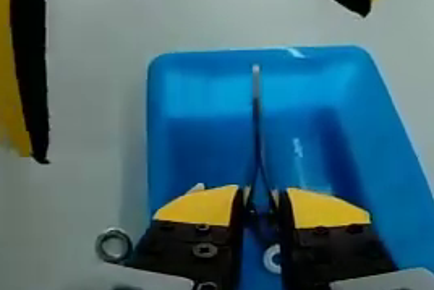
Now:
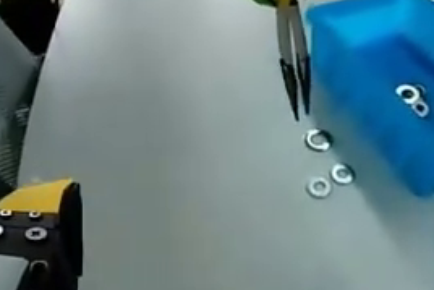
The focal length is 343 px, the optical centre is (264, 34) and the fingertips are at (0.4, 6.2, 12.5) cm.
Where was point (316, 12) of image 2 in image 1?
[160, 64]
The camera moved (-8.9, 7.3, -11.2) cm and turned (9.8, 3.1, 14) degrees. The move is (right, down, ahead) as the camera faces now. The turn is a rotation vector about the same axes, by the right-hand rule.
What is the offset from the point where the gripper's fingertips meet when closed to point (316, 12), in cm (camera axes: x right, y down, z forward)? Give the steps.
In image 1: (160, 64)
Lens distortion: small
Without the rotation = (160, 64) rotated by (-9.8, -3.1, -14) degrees = (154, 154)
Disparity in x = 154 - 316 = -162 px
Pixels from centre = 154 - 264 = -110 px
Depth = (focal length · move right - pixels from centre · move ahead) / disparity = (343 · (-8.9) - (-110) · (-11.2)) / (-162) = (-3052.7 - 1232) / (-162) = -4284.7 / (-162) = 26.4 cm
Right of the camera = (x - centre x) · depth / focal length = (316 - 264) · 26.4 / 343 = 4.0 cm
Down from the camera = (y - centre y) · depth / focal length = (12 - 34) · 26.4 / 343 = -1.7 cm
From the fingertips = (right, down, depth) - fingertips = (4.0, -1.7, 26.4) - (0.4, 6.2, 12.5) = (3.6, -7.9, 13.9) cm
Between the fingers? no
